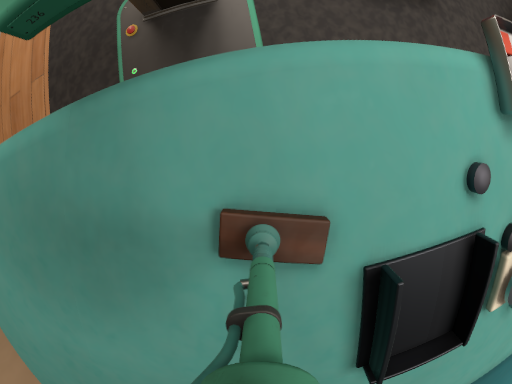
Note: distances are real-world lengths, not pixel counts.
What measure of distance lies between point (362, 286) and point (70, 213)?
38.5 cm

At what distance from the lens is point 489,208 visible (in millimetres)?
248

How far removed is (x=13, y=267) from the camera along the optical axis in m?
0.278

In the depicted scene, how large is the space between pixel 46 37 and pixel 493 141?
1896 millimetres

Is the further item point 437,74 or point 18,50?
point 18,50

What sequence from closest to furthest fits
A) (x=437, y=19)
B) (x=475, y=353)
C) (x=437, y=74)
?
(x=437, y=74) → (x=475, y=353) → (x=437, y=19)

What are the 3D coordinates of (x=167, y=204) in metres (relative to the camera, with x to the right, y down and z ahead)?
(-0.095, 0.013, 0.249)

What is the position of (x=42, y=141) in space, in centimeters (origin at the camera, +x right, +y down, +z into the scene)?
(-28.6, -6.8, 23.4)

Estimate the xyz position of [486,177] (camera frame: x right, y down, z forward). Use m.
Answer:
(0.301, -0.019, 0.218)

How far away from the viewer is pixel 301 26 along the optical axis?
0.871 metres

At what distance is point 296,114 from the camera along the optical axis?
23.0 cm

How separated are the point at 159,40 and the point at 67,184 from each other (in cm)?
64.0

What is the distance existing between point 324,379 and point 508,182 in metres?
0.440

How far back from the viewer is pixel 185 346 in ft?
0.960

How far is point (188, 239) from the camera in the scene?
0.257m

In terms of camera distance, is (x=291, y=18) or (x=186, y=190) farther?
(x=291, y=18)

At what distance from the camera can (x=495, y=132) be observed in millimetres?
225

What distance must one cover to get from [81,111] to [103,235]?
0.155 metres

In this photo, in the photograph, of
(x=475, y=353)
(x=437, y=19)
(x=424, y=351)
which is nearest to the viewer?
(x=424, y=351)

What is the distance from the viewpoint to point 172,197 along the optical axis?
248 mm

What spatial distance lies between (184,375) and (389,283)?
34.0cm

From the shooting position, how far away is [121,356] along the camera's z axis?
306mm
